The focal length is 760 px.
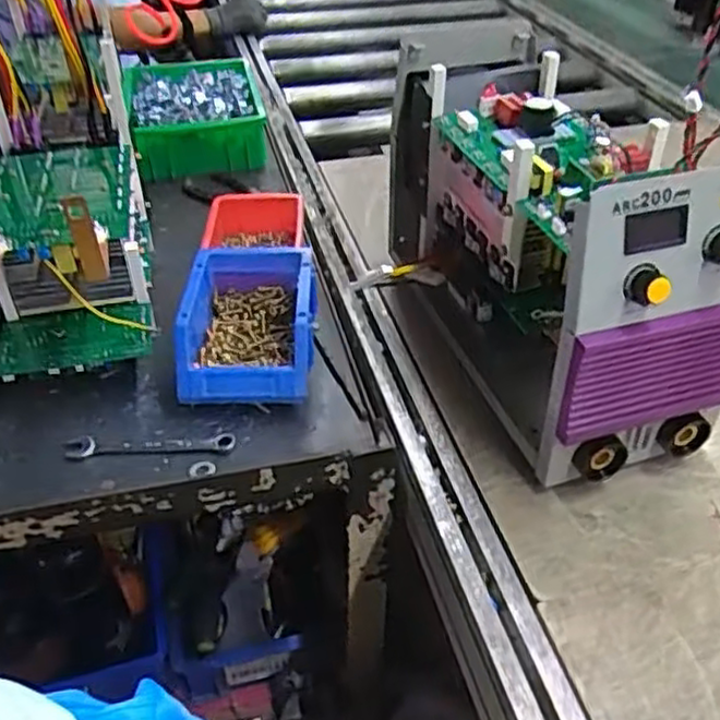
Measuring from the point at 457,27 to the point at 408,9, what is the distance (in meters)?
0.140

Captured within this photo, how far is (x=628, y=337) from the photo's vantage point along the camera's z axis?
483 millimetres

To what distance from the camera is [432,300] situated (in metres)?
0.712

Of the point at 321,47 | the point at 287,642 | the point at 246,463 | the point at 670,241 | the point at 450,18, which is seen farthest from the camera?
the point at 450,18

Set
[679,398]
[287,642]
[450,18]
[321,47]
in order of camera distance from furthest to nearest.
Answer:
1. [450,18]
2. [321,47]
3. [287,642]
4. [679,398]

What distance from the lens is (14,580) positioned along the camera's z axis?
0.725 m

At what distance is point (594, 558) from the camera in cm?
53.5

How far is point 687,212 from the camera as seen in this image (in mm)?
466

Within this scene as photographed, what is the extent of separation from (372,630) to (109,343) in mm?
371

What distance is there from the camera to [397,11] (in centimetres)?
164.6

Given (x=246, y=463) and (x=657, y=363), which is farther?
(x=246, y=463)

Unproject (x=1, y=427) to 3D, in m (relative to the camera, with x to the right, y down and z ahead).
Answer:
(-0.287, 0.054, 0.618)

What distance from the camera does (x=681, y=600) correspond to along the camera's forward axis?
1.658 ft

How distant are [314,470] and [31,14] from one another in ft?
2.427

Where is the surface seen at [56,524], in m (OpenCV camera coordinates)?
(-0.220, 0.119, 0.560)

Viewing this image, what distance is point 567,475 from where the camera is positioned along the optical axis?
56.8 centimetres

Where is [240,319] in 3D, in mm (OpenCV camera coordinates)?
(-109, -38, 698)

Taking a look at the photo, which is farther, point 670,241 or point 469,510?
point 469,510

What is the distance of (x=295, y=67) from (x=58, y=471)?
41.00 inches

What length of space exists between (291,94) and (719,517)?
1.018 meters

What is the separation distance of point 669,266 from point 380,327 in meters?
0.335

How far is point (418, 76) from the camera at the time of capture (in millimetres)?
699

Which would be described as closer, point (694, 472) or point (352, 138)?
point (694, 472)
